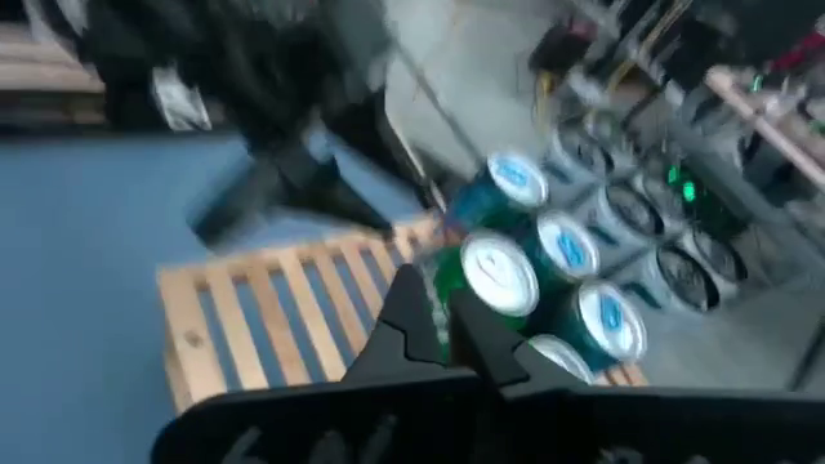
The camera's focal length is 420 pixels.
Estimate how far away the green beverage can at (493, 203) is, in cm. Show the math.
Actual size ≈ 4.4 cm
Opposite edges: (471, 181), (514, 224)
Apparent size = √((514 - 471)² + (224 - 181)²) = 61 px
Depth = focal length × actual size / apparent size = 420 × 4.4 / 61 = 30.3 cm
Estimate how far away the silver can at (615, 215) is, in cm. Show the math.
Actual size ≈ 5.3 cm
Opposite edges: (600, 188), (637, 253)
Apparent size = √((637 - 600)² + (253 - 188)²) = 75 px
Depth = focal length × actual size / apparent size = 420 × 5.3 / 75 = 29.7 cm
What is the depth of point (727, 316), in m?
2.289
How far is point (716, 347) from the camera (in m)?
2.082
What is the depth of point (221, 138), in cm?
57.7
